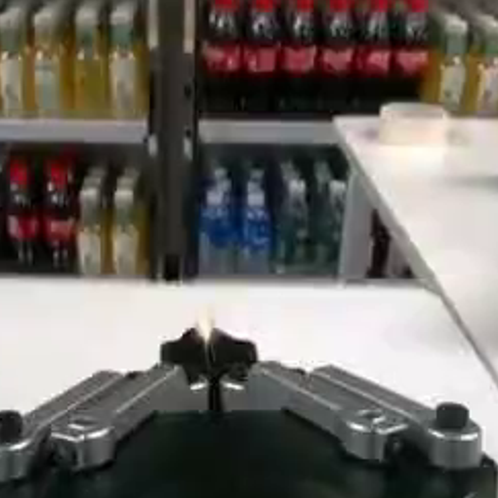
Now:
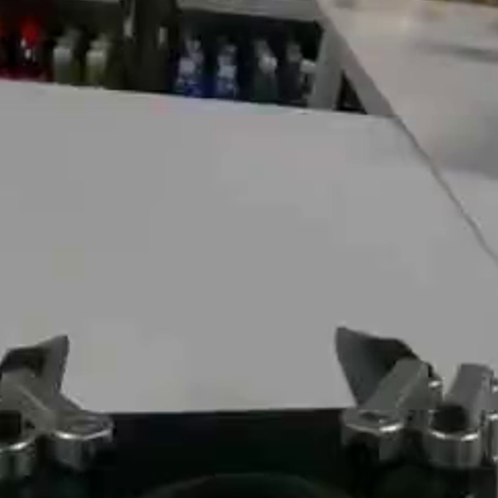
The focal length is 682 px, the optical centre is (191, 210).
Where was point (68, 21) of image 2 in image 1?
[93, 158]
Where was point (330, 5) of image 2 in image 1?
[355, 138]
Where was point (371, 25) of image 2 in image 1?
[398, 159]
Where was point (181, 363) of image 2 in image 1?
out of view
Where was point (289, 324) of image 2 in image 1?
out of view
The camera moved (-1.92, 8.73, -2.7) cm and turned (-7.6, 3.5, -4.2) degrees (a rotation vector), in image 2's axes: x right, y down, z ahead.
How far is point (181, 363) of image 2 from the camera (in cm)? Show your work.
In image 1: out of view, so can't triangulate
Estimated depth ≈ 31.9 cm
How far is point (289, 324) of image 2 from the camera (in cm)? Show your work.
In image 1: out of view, so can't triangulate
Estimated depth ≈ 35.3 cm
